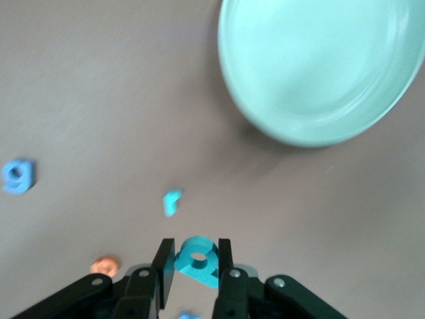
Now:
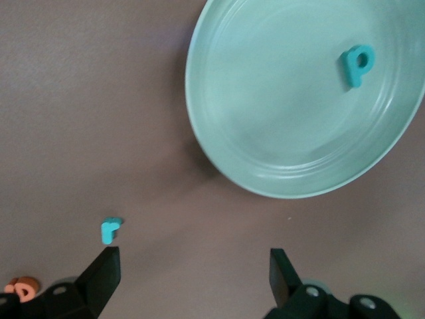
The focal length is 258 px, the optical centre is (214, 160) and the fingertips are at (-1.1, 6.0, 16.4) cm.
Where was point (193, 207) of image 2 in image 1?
[244, 171]
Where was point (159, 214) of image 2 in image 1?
[214, 181]
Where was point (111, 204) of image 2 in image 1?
[170, 178]
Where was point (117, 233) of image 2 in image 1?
[180, 202]
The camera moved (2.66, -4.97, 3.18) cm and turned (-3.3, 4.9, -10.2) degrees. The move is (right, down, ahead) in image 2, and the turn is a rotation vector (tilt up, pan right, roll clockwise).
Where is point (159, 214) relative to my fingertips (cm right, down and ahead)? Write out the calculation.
Match in image 1: (214, 181)
Lens distortion: small
Without the rotation = (214, 181) rotated by (3.3, -4.9, 10.2) degrees = (190, 164)
Disparity in y = 164 - 214 = -50 px
Pixels from centre = 164 - 160 = 4 px
Depth = (focal length × move down - pixels from centre × move ahead) / disparity = (258 × (-4.97) - 4 × 3.18) / (-50) = (-1282.26 - 12.72) / (-50) = -1294.98 / (-50) = 25.9 cm
Right of the camera = (x - centre x) × depth / focal length = (159 - 214) × 25.9 / 258 = -5.5 cm
Down from the camera = (y - centre y) × depth / focal length = (214 - 160) × 25.9 / 258 = 5.4 cm
Offset = (right, down, depth) - fingertips = (-5.5, 5.4, 25.9) - (-1.1, 6.0, 16.4) = (-4.4, -0.6, 9.5) cm
Would closing now pinch that exact spot? no
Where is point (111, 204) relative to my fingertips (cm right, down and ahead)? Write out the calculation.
Match in image 1: (170, 178)
Lens distortion: small
Without the rotation = (170, 178) rotated by (3.3, -4.9, 10.2) degrees = (146, 153)
Disparity in y = 153 - 204 = -51 px
Pixels from centre = 153 - 160 = -7 px
Depth = (focal length × move down - pixels from centre × move ahead) / disparity = (258 × (-4.97) - (-7) × 3.18) / (-51) = (-1282.26 - (-22.26)) / (-51) = -1260 / (-51) = 24.7 cm
Right of the camera = (x - centre x) × depth / focal length = (111 - 214) × 24.7 / 258 = -9.9 cm
Down from the camera = (y - centre y) × depth / focal length = (204 - 160) × 24.7 / 258 = 4.2 cm
Offset = (right, down, depth) - fingertips = (-9.9, 4.2, 24.7) - (-1.1, 6.0, 16.4) = (-8.8, -1.8, 8.3) cm
Would closing now pinch that exact spot? no
